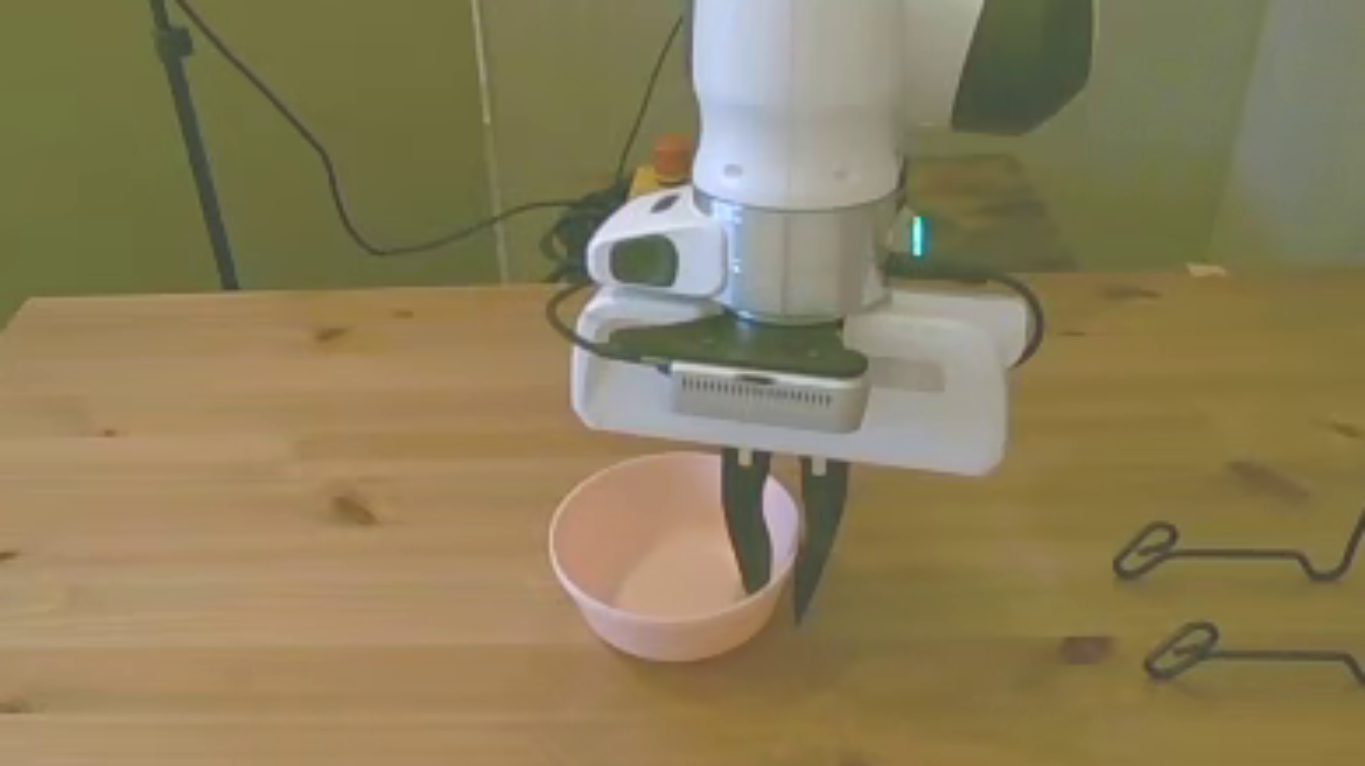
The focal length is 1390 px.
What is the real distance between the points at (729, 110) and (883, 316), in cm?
11.1
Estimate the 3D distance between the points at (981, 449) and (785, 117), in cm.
17.1
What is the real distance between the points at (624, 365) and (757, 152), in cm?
12.9
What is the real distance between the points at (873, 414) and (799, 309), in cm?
6.7
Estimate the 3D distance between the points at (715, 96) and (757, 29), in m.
0.035
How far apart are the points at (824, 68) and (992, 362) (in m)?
0.145
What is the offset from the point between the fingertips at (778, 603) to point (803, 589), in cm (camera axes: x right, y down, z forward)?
1.0, -1.0, -2.0
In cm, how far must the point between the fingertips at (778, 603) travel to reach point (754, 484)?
7.3
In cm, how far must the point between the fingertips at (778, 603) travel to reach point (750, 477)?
7.6
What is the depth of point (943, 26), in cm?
59.4
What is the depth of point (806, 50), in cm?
52.7
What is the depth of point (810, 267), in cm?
56.3
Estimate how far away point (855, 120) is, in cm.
54.5
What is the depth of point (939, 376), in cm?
59.4
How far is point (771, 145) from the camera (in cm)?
54.8
